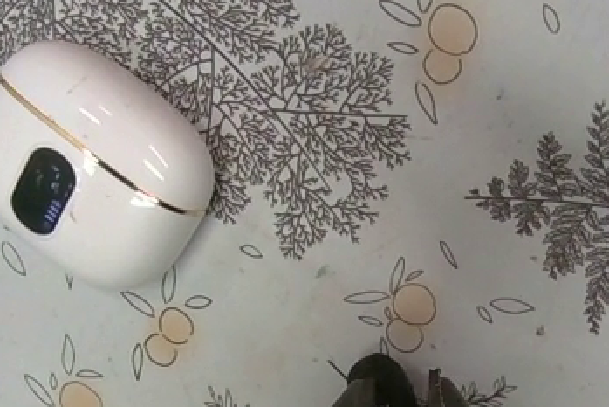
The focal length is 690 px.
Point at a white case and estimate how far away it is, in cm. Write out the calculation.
Location: (60, 96)
Edge pixels: (30, 241), (147, 86)
Apparent size = √((147 - 30)² + (241 - 86)²) = 194 px
Physical size ≈ 4.2 cm
Depth = focal length × physical size / apparent size = 690 × 4.2 / 194 = 14.9 cm
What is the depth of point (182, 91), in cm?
15.9
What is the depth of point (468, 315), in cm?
15.5
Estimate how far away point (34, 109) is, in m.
0.142
